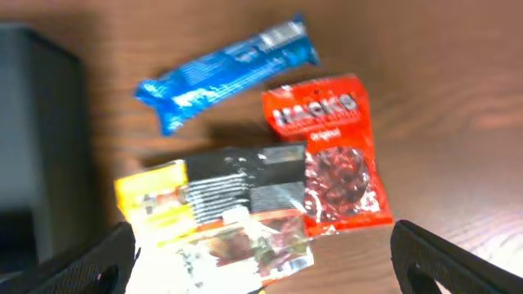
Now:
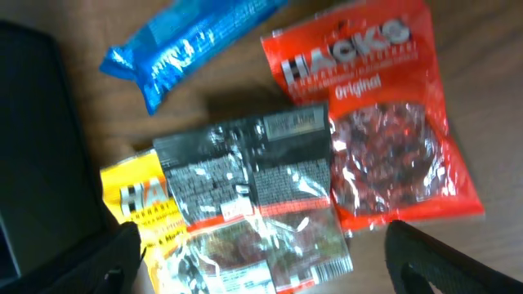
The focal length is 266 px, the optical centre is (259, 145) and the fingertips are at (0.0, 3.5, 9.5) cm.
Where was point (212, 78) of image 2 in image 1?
[217, 114]
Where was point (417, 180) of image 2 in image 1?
[357, 199]
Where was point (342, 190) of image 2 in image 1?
[310, 204]
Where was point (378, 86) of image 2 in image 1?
[337, 135]
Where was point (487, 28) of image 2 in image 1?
[396, 107]
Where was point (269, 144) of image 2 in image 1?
[266, 168]
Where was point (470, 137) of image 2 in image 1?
[386, 174]
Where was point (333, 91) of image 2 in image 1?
[308, 134]
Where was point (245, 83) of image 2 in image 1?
[243, 121]
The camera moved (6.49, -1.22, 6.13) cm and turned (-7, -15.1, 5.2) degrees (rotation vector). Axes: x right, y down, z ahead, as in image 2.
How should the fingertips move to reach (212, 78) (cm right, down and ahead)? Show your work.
In image 1: (217, 114)
Lens distortion: small
With the camera's turn undone = (217, 114) rotated by (7, 15.1, -5.2) degrees = (283, 81)
Shift in x = 283 - 212 = 71 px
Pixels from centre = 283 - 259 = 24 px
Depth = (focal length · move right - pixels from centre · move ahead) / shift = (266 · 6.49 - 24 · 6.13) / 71 = (1726.34 - 147.12) / 71 = 1579.22 / 71 = 22.2 cm
Right of the camera = (x - centre x) · depth / focal length = (212 - 259) · 22.2 / 266 = -3.9 cm
Down from the camera = (y - centre y) · depth / focal length = (78 - 145) · 22.2 / 266 = -5.6 cm
From the fingertips = (right, down, depth) - fingertips = (-3.9, -5.6, 22.2) - (0.0, 3.5, 9.5) = (-3.9, -9.1, 12.7) cm
Between the fingers? no
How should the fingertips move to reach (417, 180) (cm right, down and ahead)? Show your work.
In image 1: (357, 199)
Lens distortion: small
With the camera's turn undone = (357, 199) rotated by (7, 15.1, -5.2) degrees = (449, 158)
Shift in x = 449 - 417 = 32 px
Pixels from centre = 449 - 259 = 190 px
Depth = (focal length · move right - pixels from centre · move ahead) / shift = (266 · 6.49 - 190 · 6.13) / 32 = (1726.34 - 1164.7) / 32 = 561.64 / 32 = 17.6 cm
Right of the camera = (x - centre x) · depth / focal length = (417 - 259) · 17.6 / 266 = 10.5 cm
Down from the camera = (y - centre y) · depth / focal length = (180 - 145) · 17.6 / 266 = 2.3 cm
From the fingertips = (right, down, depth) - fingertips = (10.5, 2.3, 17.6) - (0.0, 3.5, 9.5) = (10.5, -1.2, 8.1) cm
Between the fingers? no
